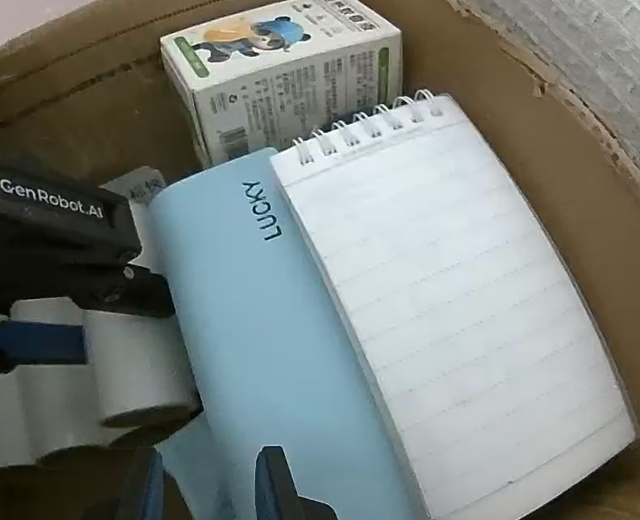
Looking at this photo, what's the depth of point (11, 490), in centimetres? Maybe 22.6 cm.
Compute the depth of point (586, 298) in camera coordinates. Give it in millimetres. It's roughly 142 mm from the lens.
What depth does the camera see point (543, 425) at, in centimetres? 12.9 cm or so.
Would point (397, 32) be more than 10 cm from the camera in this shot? yes
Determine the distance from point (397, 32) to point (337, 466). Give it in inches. approx 6.2 in
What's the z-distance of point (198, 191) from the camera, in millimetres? That's 179 mm.
